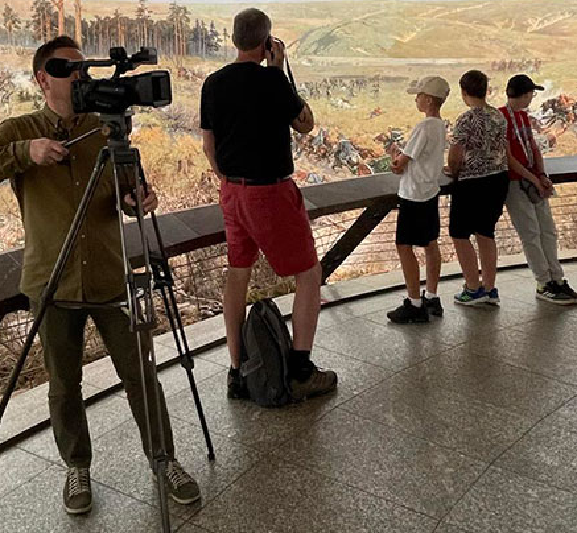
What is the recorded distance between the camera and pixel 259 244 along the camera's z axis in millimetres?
2113

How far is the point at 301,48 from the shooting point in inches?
500

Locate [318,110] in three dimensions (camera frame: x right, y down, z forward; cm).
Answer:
(59, -318, 1157)

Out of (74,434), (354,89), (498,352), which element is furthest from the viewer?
(354,89)

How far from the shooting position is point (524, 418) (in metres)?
2.26

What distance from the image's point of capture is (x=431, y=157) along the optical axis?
2827 mm

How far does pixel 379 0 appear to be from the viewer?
14.4m

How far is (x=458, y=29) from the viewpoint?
14.8 meters

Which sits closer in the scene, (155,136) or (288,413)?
(288,413)

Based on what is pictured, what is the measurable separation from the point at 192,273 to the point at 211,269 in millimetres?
1013

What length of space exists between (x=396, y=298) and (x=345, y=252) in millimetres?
356

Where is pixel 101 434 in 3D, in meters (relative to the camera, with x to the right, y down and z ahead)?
(-0.65, 0.56, 2.05)

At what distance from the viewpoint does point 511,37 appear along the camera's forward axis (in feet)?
48.5

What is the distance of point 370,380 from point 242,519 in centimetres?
90

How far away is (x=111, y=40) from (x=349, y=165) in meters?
4.93

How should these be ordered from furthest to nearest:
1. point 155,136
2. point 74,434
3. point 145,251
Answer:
point 155,136 → point 74,434 → point 145,251

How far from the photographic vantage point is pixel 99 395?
2.27 meters

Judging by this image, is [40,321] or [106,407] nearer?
[40,321]

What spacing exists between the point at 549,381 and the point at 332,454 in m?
1.02

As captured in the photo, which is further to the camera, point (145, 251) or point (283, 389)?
point (283, 389)

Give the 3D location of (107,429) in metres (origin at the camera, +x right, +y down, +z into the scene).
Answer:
(-0.63, 0.55, 2.08)

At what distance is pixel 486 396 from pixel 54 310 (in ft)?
5.29

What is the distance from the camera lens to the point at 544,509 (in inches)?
72.0
